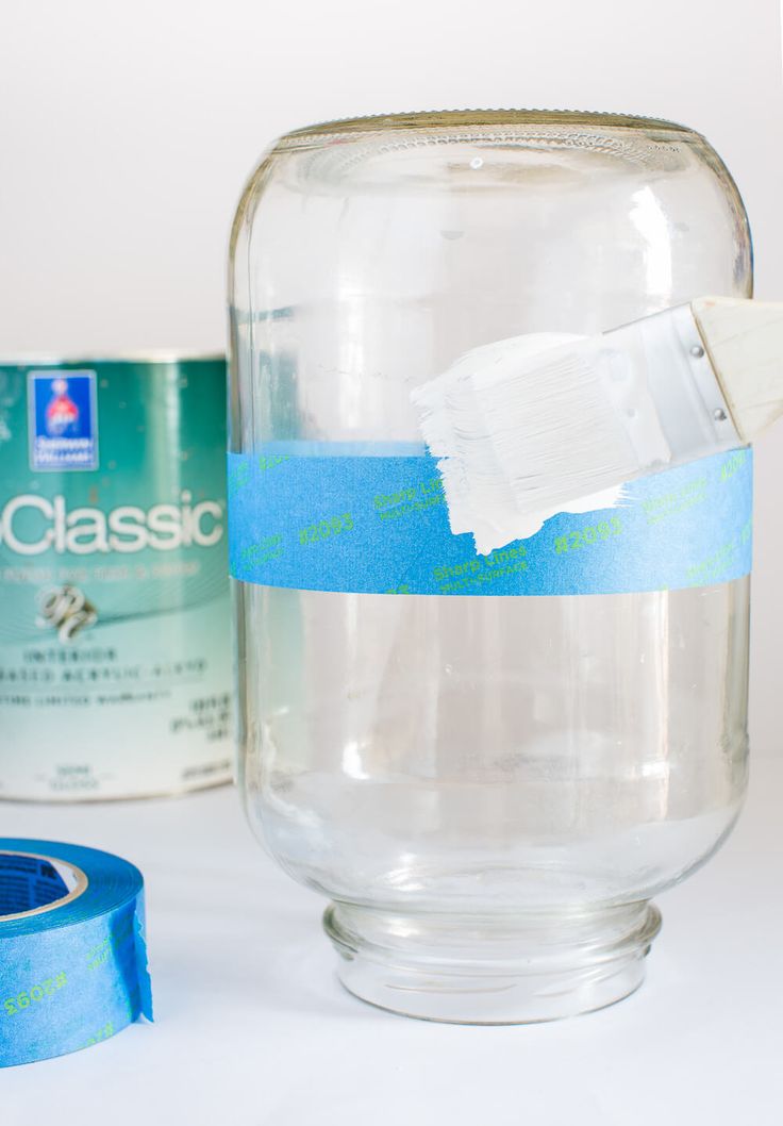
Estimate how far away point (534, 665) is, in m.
0.640
